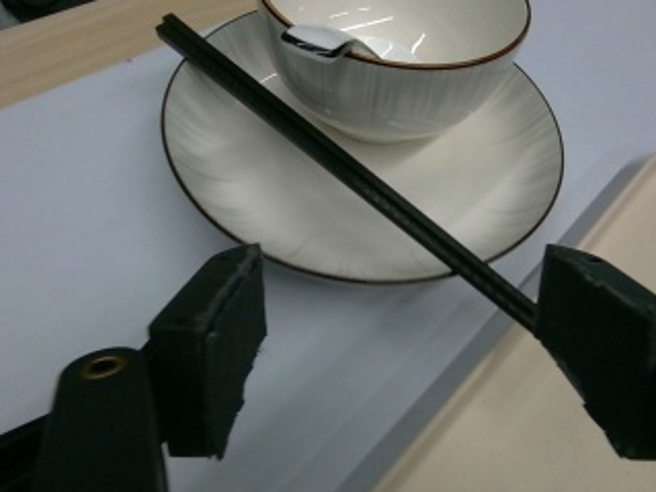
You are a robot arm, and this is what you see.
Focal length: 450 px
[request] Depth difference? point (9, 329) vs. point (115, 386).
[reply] 0.112 m
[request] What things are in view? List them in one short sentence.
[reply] There is a bowl, a spoon, a plate, black chopsticks and the two fingers of a gripper.
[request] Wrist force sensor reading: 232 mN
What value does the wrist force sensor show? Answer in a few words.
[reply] 232 mN
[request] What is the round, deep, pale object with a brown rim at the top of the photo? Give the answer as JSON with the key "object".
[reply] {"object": "bowl"}
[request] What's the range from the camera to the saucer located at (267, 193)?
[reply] 0.205 m
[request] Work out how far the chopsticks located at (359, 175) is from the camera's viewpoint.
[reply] 0.164 m
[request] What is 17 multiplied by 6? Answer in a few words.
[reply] It is 102.
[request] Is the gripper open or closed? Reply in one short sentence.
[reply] The gripper is open.
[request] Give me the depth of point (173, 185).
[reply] 0.213 m
